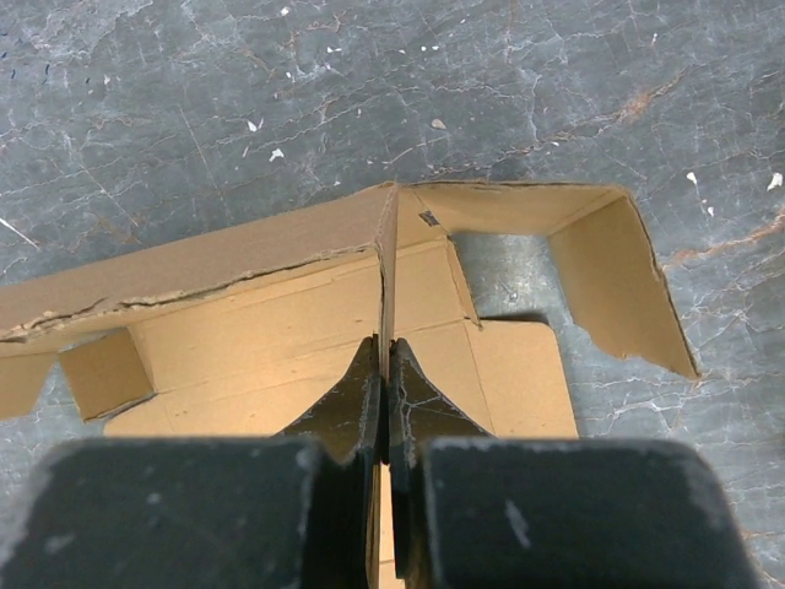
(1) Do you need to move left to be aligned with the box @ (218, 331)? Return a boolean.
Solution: True
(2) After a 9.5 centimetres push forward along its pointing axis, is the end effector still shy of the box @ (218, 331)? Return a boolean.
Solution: True
